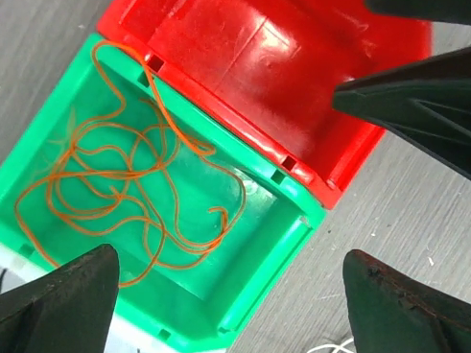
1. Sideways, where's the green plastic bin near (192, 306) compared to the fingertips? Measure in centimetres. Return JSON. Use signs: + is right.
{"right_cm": -2.8}
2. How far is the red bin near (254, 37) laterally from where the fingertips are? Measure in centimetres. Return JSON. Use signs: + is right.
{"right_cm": 1.6}
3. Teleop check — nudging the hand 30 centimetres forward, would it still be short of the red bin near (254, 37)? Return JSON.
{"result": false}
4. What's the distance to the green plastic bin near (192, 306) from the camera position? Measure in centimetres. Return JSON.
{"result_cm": 29.2}
